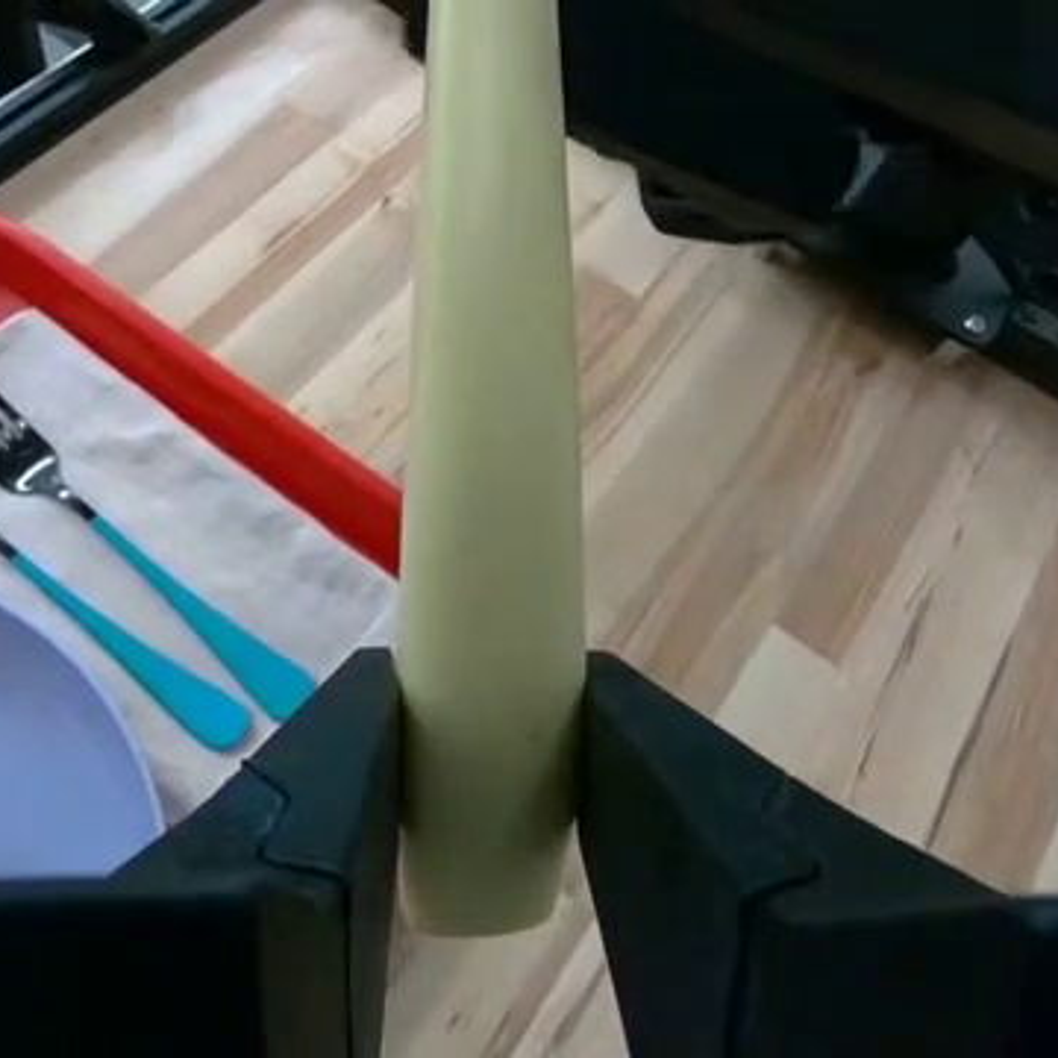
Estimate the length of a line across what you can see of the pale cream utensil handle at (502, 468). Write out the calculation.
Physical size ≈ 1.7 cm
Endpoints: (407, 468), (580, 468)
Size in the image = 580 − 407 = 173 px
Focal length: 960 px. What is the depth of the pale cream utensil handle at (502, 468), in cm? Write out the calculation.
Distance from the camera = focal length × physical size ÷ size in the image = 960 × 1.7 ÷ 173 = 9.4 cm
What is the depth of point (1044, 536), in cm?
43.3
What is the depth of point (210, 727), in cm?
34.2
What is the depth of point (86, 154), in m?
0.47
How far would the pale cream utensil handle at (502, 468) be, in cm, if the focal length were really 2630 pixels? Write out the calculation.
Distance from the camera = focal length × physical size ÷ size in the image = 2630 × 1.7 ÷ 173 = 25.8 cm
